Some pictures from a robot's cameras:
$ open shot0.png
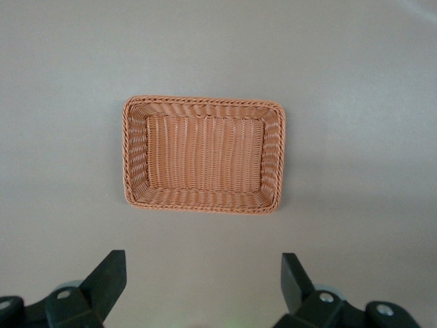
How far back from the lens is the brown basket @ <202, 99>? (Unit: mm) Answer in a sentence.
The brown basket @ <202, 99> sits about 554 mm away.

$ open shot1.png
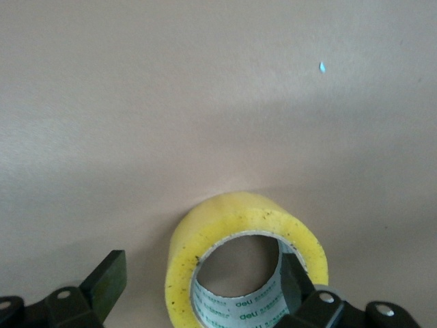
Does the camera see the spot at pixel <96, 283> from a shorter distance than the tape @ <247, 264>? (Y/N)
Y.

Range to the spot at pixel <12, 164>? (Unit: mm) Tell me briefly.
Estimated at 185 mm.

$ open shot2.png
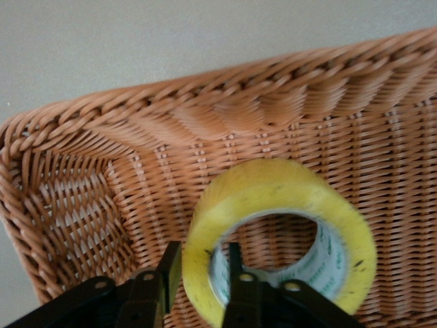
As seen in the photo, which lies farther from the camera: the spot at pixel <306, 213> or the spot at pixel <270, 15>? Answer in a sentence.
That would be the spot at pixel <270, 15>.

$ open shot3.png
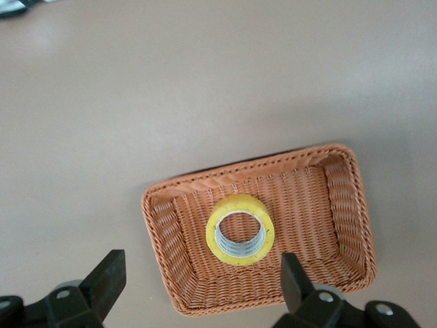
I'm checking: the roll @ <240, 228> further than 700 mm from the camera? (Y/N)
N.

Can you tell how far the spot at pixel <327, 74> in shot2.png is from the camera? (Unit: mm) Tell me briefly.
About 123 mm.

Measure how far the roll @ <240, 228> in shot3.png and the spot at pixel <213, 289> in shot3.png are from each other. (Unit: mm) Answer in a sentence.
It's about 124 mm.

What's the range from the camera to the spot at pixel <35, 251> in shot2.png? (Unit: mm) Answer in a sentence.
Its depth is about 149 mm.

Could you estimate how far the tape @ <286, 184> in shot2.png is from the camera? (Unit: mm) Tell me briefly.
Maybe 138 mm.

